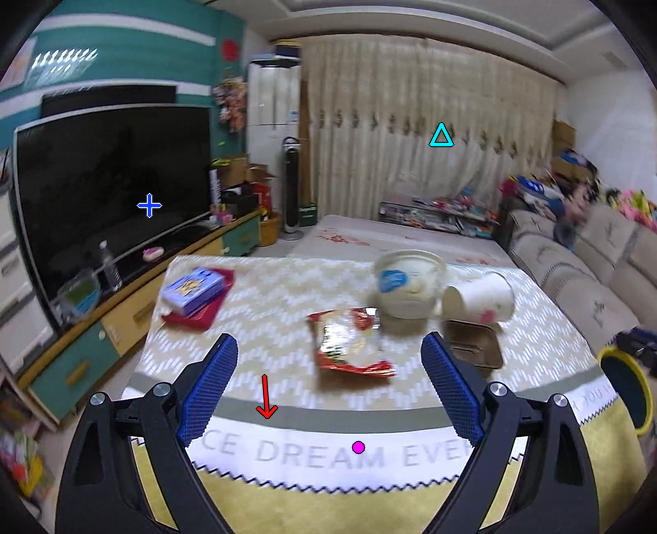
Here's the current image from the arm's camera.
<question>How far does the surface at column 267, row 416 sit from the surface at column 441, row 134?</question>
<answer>about 112 in</answer>
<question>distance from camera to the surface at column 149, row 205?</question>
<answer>about 48 in</answer>
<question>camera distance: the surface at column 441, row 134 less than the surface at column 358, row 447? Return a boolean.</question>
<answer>false</answer>
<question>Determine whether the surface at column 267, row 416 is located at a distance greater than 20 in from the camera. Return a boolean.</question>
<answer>false</answer>
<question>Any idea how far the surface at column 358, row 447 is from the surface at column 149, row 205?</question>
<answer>about 64 in</answer>
